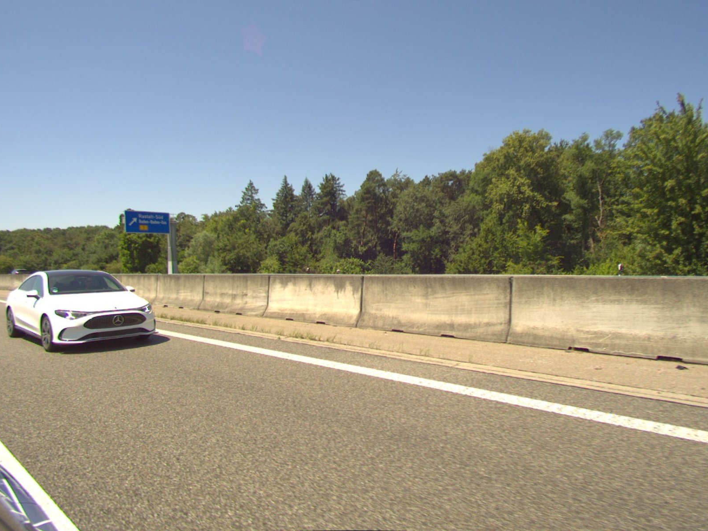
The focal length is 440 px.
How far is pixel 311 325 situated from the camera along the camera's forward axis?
1085 centimetres

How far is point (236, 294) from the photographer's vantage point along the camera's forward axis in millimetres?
13489

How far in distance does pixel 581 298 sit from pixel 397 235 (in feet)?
233

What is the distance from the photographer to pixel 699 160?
21.4 meters

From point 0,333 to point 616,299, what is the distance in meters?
13.0

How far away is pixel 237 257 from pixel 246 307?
4893 cm

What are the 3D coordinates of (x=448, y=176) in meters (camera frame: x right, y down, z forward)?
(16.96, -15.44, 78.83)

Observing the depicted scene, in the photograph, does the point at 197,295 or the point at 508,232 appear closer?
the point at 197,295

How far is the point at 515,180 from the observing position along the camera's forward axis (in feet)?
190

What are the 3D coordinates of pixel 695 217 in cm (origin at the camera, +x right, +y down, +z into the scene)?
(1775, -241, 2279)

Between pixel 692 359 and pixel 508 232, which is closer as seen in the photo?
pixel 692 359

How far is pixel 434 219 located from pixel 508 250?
3644 centimetres

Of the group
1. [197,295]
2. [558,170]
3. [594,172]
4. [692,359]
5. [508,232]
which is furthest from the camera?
[558,170]

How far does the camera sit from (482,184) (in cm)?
6439

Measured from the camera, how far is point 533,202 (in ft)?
207

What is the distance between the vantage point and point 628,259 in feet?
98.3

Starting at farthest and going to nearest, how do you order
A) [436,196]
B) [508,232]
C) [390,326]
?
[436,196]
[508,232]
[390,326]

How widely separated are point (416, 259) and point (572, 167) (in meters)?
26.1

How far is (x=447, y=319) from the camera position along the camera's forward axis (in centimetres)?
865

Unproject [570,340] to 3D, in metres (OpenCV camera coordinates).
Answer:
(3.47, 1.17, 7.06)

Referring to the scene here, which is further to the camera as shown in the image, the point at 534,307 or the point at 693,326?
the point at 534,307

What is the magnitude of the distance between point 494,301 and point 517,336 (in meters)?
0.80

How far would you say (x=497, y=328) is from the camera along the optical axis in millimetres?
7945
